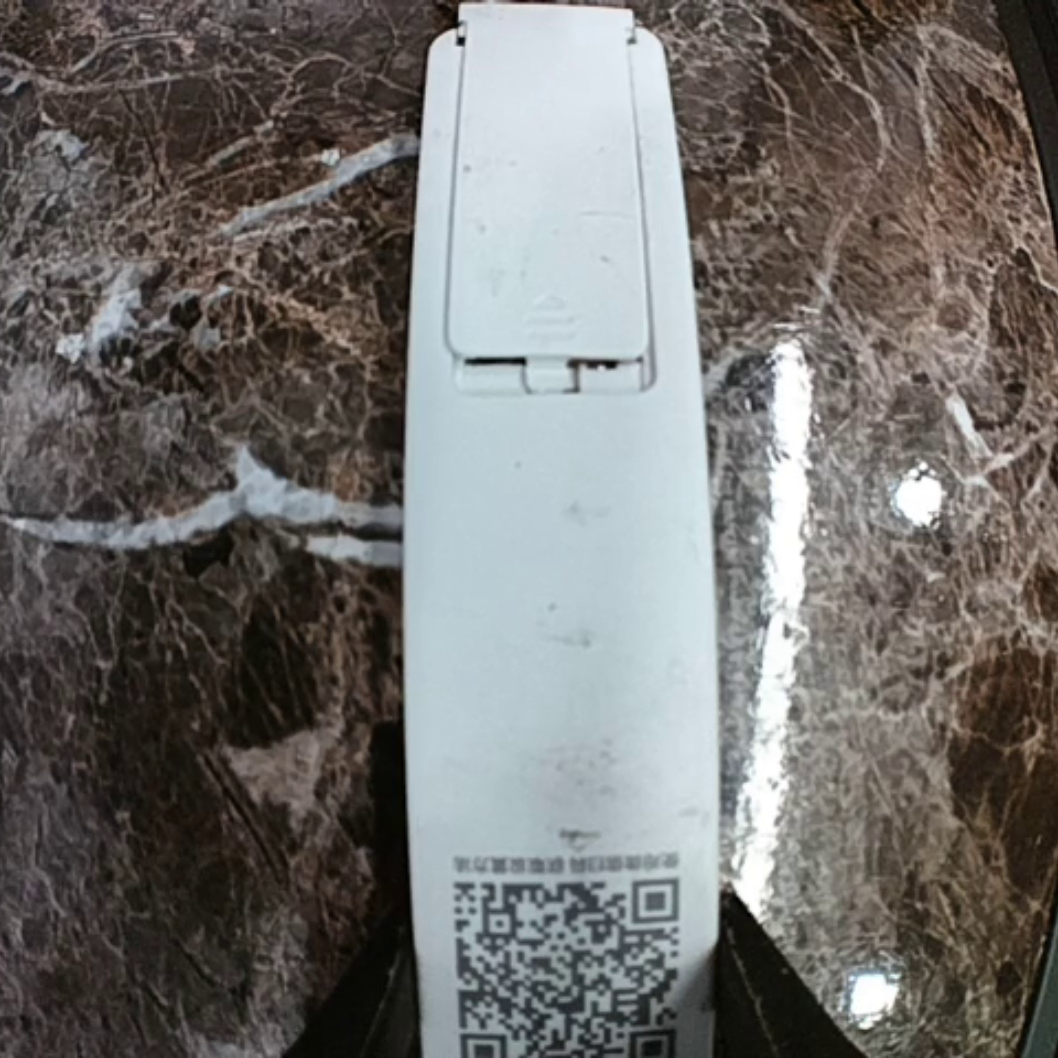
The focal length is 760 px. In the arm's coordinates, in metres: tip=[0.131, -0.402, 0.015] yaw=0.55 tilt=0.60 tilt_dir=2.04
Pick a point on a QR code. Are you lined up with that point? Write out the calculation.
QR code: at (565, 968)
Spot straight below the gripper: (568, 932)
Gap right in the image ~ -0.002 m
Gap up in the image ~ 0.001 m
Image right, in the arm's axes = (cos(yaw), sin(yaw)) = (cos(0.55), sin(0.55)) = (0.853, 0.523)
Image up, in the arm's axes = (-sin(yaw), cos(yaw)) = (-0.523, 0.853)
Move = gap right * image right + gap up * image up = -0.002 * (0.853, 0.523) + 0.001 * (-0.523, 0.853) = (-0.002, 0.000) m
New position = tip + move = (0.131, -0.402) + (-0.002, 0.000) = (0.129, -0.402) m
Length of the move = sqrt((-0.002)**2 + 0.000**2) = 0.002 m
Lined up (within 0.02 m)? 0.002 < 0.02, so yes
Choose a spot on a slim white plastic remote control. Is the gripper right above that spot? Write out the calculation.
Slim white plastic remote control: at (560, 549)
Spot straight below the gripper: (568, 932)
Gap right in the image ~ -0.002 m
Gap up in the image ~ 0.050 m
Image right, in the arm's axes = (cos(yaw), sin(yaw)) = (cos(0.55), sin(0.55)) = (0.853, 0.523)
Image up, in the arm's axes = (-sin(yaw), cos(yaw)) = (-0.523, 0.853)
Move = gap right * image right + gap up * image up = -0.002 * (0.853, 0.523) + 0.050 * (-0.523, 0.853) = (-0.028, 0.042) m
New position = tip + move = (0.131, -0.402) + (-0.028, 0.042) = (0.103, -0.360) m
Length of the move = sqrt((-0.028)**2 + 0.042**2) = 0.050 m
Lined up (within 0.02 m)? 0.050 >= 0.02, so no
